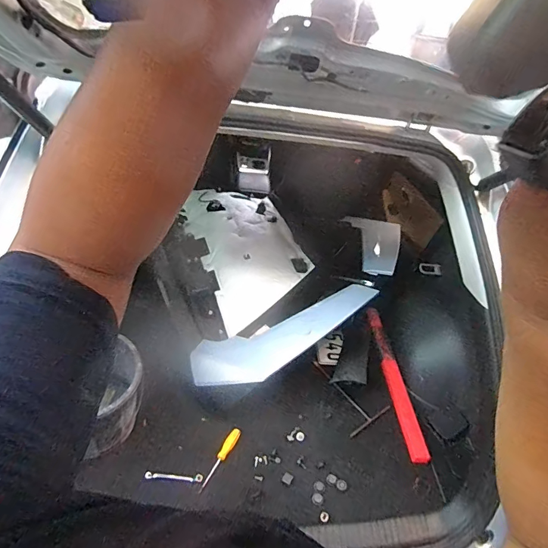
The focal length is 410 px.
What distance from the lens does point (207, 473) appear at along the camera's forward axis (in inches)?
39.00

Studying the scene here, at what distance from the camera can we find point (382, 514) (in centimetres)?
95.7

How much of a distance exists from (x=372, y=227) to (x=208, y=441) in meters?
1.021

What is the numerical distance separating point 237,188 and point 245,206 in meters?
0.390

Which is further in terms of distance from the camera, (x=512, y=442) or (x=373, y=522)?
(x=373, y=522)

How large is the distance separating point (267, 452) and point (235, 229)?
88.8cm

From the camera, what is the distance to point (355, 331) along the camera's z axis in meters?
1.384

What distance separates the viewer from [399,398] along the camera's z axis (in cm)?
120.8

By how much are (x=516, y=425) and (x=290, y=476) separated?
0.844 meters

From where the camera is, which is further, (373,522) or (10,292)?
(373,522)

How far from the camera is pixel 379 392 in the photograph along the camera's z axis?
4.012 ft

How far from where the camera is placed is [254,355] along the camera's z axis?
1160 millimetres

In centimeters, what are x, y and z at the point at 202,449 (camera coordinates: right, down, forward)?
(-18.2, 44.6, 103.0)

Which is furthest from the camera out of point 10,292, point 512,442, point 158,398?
point 158,398

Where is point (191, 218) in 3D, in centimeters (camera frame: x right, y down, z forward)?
(-33.9, -22.9, 166.5)

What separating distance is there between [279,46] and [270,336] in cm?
75.1

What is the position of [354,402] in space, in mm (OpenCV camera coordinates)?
(238, 378, 1195)

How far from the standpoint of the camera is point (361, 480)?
1014 millimetres

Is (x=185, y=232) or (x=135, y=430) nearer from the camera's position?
(x=135, y=430)

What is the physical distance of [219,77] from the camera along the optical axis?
0.715 feet

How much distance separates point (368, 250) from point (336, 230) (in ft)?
0.782

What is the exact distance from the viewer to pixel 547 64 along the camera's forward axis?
4.28 inches

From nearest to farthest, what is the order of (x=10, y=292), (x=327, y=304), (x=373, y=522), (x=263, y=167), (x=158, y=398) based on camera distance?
(x=10, y=292), (x=373, y=522), (x=158, y=398), (x=327, y=304), (x=263, y=167)
